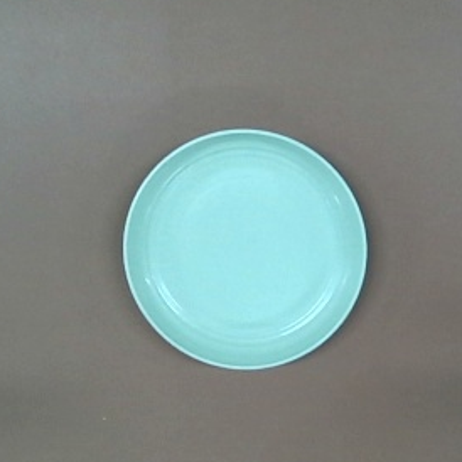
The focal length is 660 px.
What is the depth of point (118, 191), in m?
0.549
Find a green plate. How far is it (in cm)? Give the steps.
Position in the image: (247, 248)
Edge pixels: (122, 250), (368, 250)
Size in pixels = 368 − 122 = 246 px
Real size ≈ 20.1 cm
Depth = focal length × real size ÷ size in pixels = 660 × 20.1 ÷ 246 = 53.9 cm
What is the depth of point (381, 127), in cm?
53.8
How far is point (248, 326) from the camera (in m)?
0.562
